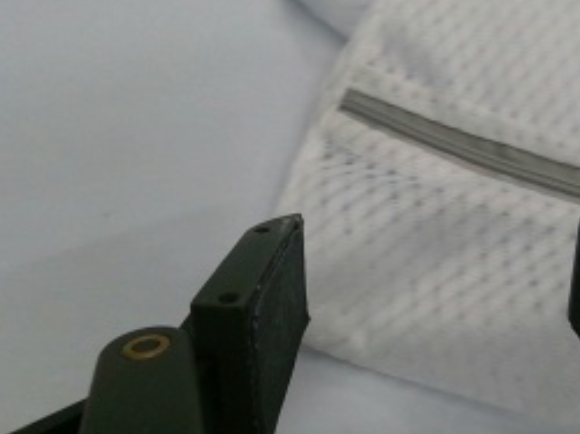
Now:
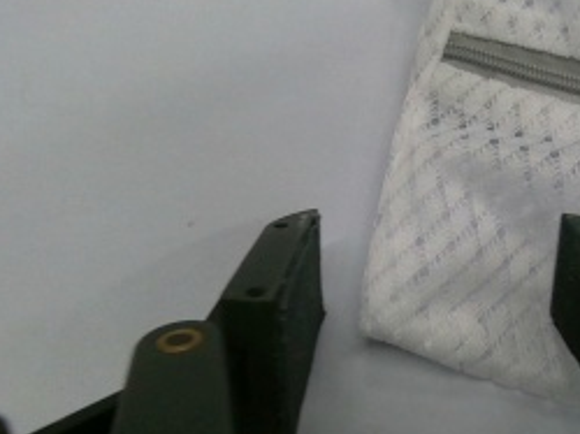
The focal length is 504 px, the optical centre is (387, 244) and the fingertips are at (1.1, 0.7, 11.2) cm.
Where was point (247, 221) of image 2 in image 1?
[159, 218]
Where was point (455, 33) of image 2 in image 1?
[351, 91]
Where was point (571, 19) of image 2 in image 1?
[439, 94]
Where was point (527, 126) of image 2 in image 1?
[399, 167]
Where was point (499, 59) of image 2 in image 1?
[383, 115]
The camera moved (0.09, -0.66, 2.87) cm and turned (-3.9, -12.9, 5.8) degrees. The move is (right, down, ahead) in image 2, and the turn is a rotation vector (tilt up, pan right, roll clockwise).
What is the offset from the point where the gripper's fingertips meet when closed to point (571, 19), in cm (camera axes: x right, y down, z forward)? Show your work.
Match in image 1: (439, 94)
Lens distortion: small
Corrected for the turn = (439, 94) rotated by (3.9, 12.9, -5.8) degrees = (542, 37)
Parallax in x = 542 − 571 = -29 px
Pixels from centre = 542 − 387 = 155 px
Depth = (focal length × move right − pixels from centre × move ahead) / parallax = (504 × 0.09 − 155 × 2.87) / (-29) = (45.36 − 444.85) / (-29) = -399.49 / (-29) = 13.8 cm
Right of the camera = (x − centre x) × depth / focal length = (571 − 387) × 13.8 / 504 = 5.0 cm
Down from the camera = (y − centre y) × depth / focal length = (19 − 244) × 13.8 / 504 = -6.2 cm
Offset = (right, down, depth) − fingertips = (5.0, -6.2, 13.8) − (1.1, 0.7, 11.2) = (3.9, -6.9, 2.6) cm
Would the fingertips close on that exact spot? no
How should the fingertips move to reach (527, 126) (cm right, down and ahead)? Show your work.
Match in image 1: (399, 167)
Lens distortion: small
Corrected for the turn = (399, 167) rotated by (3.9, 12.9, -5.8) degrees = (506, 122)
Parallax in x = 506 − 527 = -21 px
Pixels from centre = 506 − 387 = 119 px
Depth = (focal length × move right − pixels from centre × move ahead) / parallax = (504 × 0.09 − 119 × 2.87) / (-21) = (45.36 − 341.53) / (-21) = -296.17 / (-21) = 14.1 cm
Right of the camera = (x − centre x) × depth / focal length = (527 − 387) × 14.1 / 504 = 3.9 cm
Down from the camera = (y − centre y) × depth / focal length = (126 − 244) × 14.1 / 504 = -3.3 cm
Offset = (right, down, depth) − fingertips = (3.9, -3.3, 14.1) − (1.1, 0.7, 11.2) = (2.8, -4.0, 2.9) cm
Would the fingertips close on that exact spot? no
